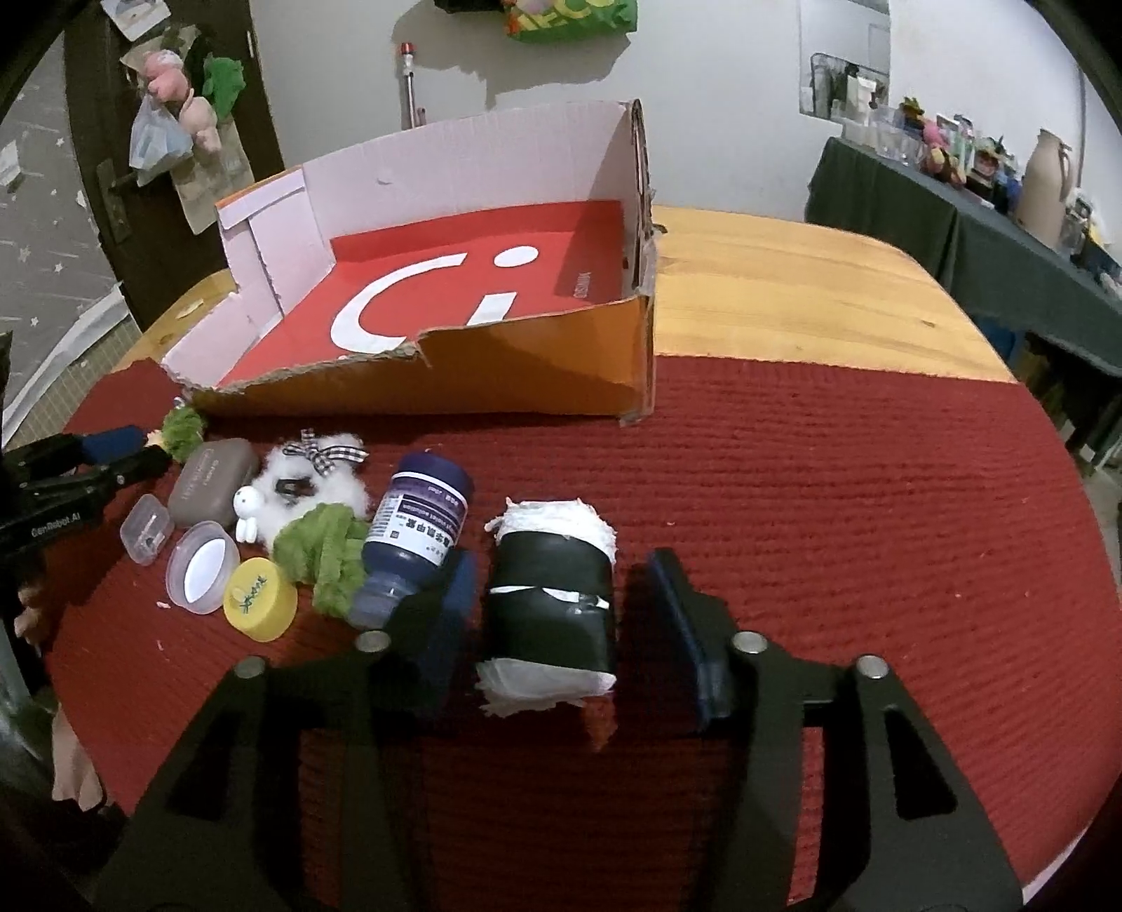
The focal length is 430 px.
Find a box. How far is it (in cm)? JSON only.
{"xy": [449, 365], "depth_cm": 14.2}
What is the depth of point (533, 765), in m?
0.091
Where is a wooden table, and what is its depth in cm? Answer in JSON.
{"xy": [806, 295], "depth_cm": 24.3}
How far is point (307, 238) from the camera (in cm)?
30.0
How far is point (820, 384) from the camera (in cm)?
17.8
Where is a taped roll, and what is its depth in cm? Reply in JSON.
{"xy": [551, 610], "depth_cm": 9.8}
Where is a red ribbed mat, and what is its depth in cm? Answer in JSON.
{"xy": [841, 491], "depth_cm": 13.7}
